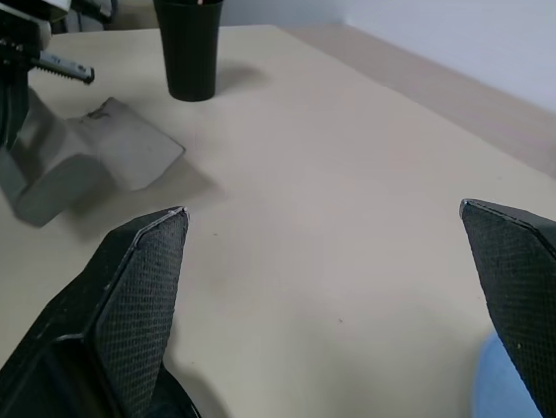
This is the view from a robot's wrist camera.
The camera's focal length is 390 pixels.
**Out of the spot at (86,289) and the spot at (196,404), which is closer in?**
The spot at (86,289)

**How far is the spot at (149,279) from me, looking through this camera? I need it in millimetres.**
76 mm

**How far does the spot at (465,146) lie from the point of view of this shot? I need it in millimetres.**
471 mm

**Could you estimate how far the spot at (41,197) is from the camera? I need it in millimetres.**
262 mm

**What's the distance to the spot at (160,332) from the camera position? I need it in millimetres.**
80 mm

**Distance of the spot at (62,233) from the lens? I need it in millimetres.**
285 mm

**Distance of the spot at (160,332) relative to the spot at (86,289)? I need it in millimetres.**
22 mm

